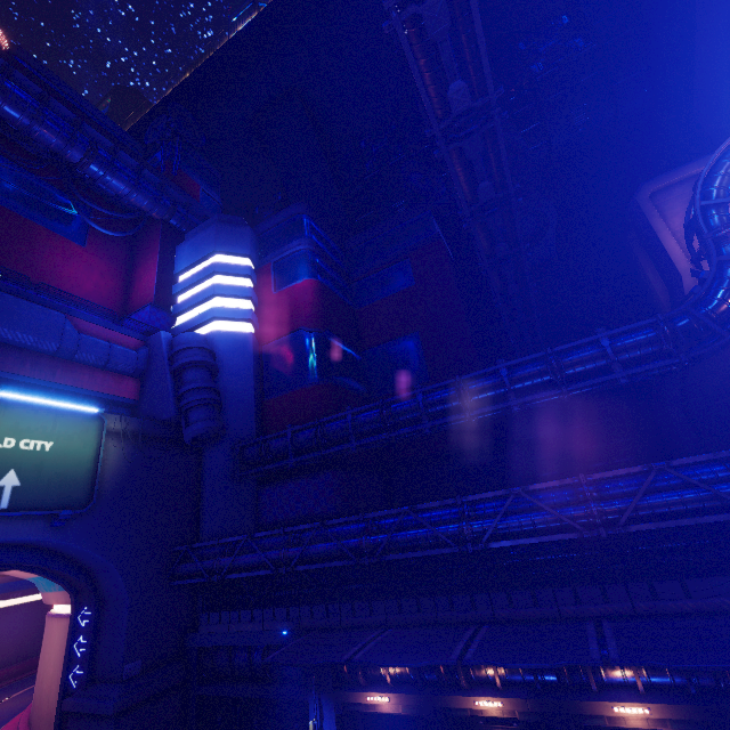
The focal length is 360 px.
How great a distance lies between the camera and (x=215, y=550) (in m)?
23.2

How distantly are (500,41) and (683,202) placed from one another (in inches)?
1764

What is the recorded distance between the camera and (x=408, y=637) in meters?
15.0

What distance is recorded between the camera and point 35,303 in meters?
22.9

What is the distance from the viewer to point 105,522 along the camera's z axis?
2084cm

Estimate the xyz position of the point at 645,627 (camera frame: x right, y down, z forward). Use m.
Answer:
(9.22, 8.66, 12.02)

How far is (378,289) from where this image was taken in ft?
128

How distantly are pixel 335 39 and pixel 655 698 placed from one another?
69.3 m

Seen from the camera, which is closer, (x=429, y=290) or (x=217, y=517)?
(x=217, y=517)

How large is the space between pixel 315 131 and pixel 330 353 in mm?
43246

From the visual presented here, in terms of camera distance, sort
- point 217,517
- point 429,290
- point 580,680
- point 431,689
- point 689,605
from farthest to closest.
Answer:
point 429,290, point 217,517, point 431,689, point 580,680, point 689,605

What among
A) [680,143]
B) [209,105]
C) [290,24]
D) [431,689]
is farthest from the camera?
[209,105]

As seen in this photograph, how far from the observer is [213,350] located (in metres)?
28.4

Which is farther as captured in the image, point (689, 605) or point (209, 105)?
point (209, 105)

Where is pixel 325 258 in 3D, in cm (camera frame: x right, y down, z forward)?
(-394, -1068, 3656)

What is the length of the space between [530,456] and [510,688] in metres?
21.4

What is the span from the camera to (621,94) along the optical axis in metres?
46.5

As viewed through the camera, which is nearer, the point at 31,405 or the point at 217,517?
the point at 31,405

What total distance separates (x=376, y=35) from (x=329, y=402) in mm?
53171

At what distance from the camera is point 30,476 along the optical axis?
18047 millimetres

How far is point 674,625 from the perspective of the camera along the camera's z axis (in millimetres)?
11820

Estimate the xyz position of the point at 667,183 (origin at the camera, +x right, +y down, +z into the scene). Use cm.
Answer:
(2112, -1269, 2545)

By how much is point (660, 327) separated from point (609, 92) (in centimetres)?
4852
